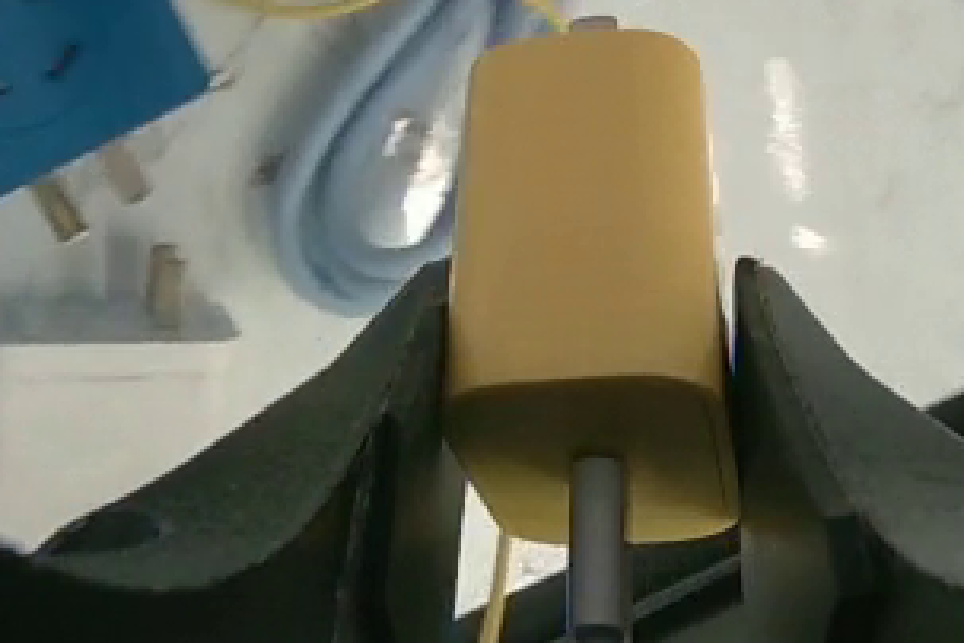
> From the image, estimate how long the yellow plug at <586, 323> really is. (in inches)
1.8 inches
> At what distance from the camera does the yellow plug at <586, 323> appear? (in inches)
4.7 inches
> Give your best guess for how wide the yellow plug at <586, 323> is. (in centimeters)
2.6 centimeters
